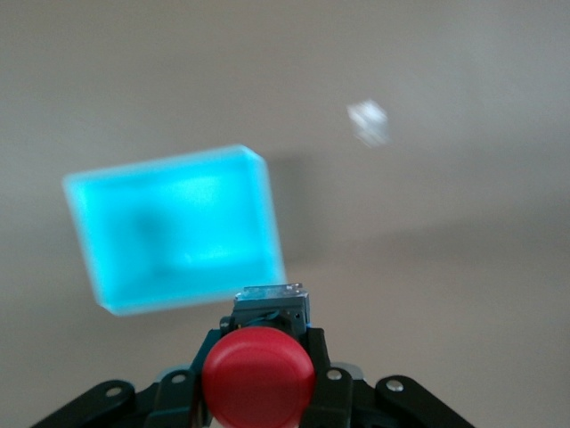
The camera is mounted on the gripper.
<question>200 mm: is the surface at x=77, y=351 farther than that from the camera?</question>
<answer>Yes</answer>
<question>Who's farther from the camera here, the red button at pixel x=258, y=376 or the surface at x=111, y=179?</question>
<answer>surface at x=111, y=179</answer>
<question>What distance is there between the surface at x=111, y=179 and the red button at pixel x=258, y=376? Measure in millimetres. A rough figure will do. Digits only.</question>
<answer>245</answer>
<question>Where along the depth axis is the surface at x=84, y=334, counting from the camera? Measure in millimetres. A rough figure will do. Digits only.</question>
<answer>350</answer>
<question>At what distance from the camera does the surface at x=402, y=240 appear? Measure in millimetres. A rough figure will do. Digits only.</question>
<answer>333</answer>
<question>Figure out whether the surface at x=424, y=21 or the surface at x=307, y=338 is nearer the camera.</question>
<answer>surface at x=307, y=338</answer>
